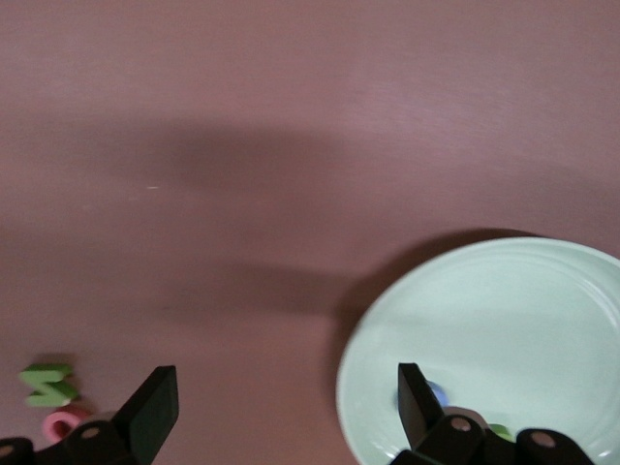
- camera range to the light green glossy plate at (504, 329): 23.4 cm
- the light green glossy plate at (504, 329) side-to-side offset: 13.2 cm right
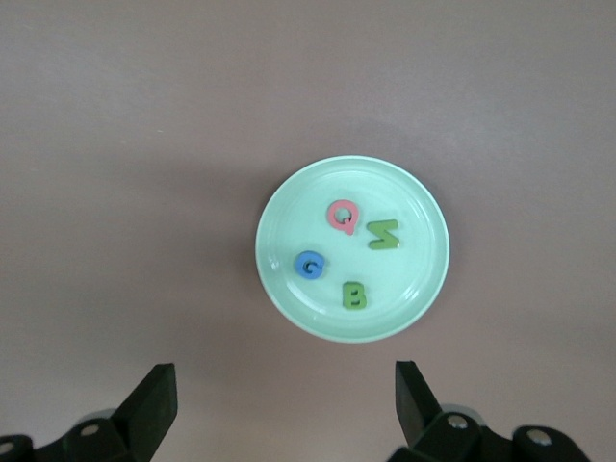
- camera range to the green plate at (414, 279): 40.1 cm
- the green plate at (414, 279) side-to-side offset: 12.5 cm right
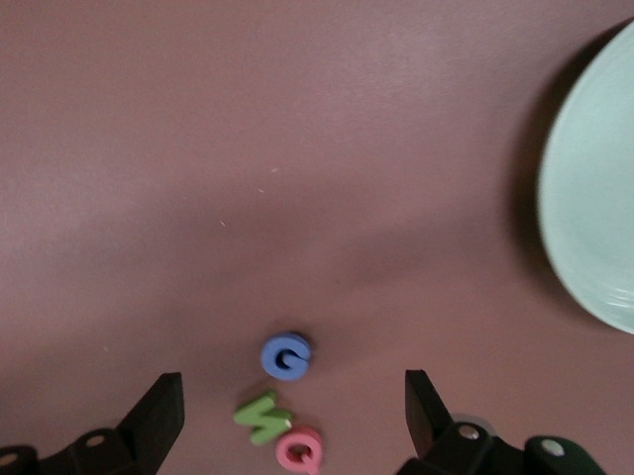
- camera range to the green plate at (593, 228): 23.6 cm
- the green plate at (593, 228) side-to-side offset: 18.2 cm right
